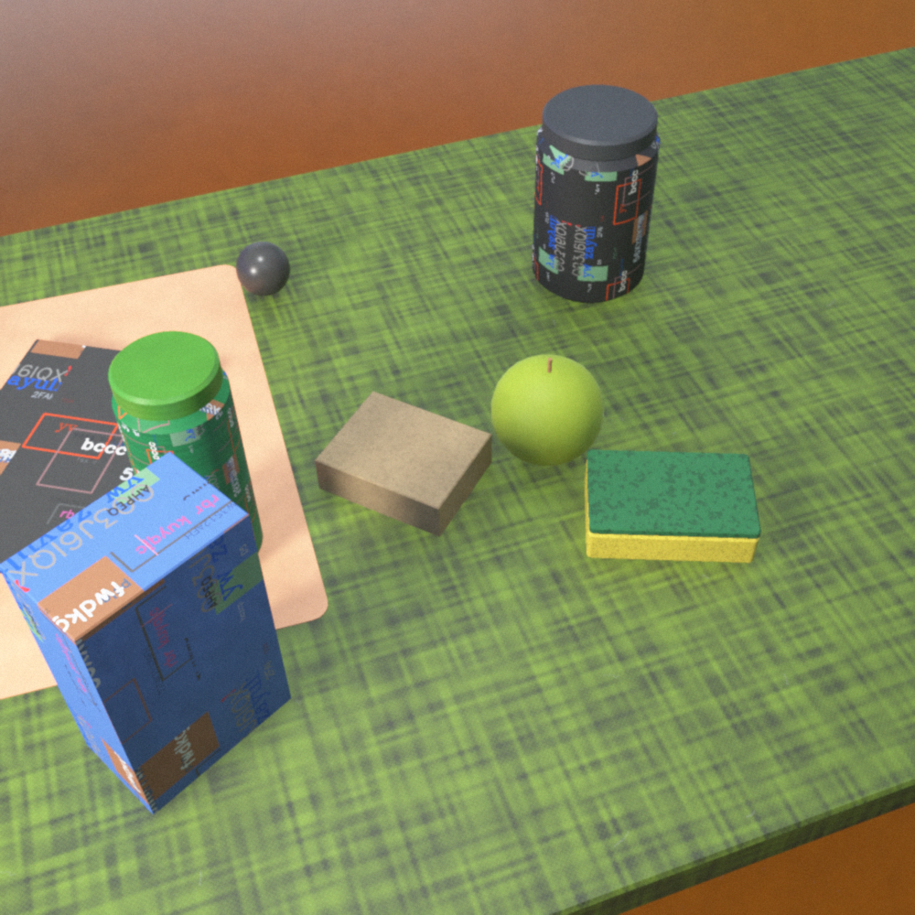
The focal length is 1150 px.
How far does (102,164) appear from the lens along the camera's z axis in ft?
7.945

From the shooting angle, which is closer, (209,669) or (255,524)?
(209,669)

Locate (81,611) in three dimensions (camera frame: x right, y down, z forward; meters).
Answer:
(-0.154, 0.063, 0.470)

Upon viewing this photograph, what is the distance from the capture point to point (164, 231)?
0.914 m

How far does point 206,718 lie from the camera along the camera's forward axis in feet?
1.846

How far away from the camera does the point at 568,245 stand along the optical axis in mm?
804

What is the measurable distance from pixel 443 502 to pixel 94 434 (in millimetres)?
241

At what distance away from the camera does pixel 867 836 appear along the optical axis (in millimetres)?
1373

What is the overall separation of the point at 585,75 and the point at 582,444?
84.32 inches

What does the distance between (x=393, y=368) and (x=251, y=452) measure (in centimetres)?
12.0

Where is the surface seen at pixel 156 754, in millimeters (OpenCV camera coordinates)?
(-143, 141, 545)

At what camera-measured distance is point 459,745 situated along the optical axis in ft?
1.956

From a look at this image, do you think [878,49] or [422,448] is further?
[878,49]

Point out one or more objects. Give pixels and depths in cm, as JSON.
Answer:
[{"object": "jar", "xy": [594, 192], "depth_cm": 76.7}, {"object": "sponge", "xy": [671, 506], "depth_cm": 66.8}]

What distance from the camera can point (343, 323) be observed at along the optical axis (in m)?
0.832

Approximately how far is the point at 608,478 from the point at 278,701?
0.232 m

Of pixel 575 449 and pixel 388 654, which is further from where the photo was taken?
pixel 575 449

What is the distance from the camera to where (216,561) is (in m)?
0.505
